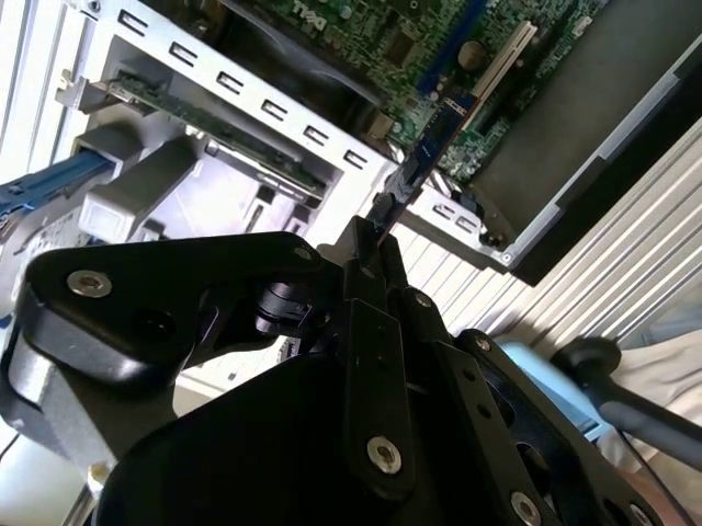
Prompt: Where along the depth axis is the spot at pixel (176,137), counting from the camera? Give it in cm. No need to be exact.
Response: Roughly 36 centimetres from the viewpoint.

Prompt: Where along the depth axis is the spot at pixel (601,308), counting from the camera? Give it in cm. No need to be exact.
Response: Roughly 47 centimetres from the viewpoint.

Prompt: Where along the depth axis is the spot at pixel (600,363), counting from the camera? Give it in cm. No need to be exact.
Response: Roughly 49 centimetres from the viewpoint.

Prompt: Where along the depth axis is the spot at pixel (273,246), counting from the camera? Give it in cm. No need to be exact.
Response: Roughly 11 centimetres from the viewpoint.

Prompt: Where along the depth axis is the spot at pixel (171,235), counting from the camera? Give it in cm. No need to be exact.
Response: Roughly 41 centimetres from the viewpoint.

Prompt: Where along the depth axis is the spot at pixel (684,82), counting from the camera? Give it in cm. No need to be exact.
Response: Roughly 20 centimetres from the viewpoint.

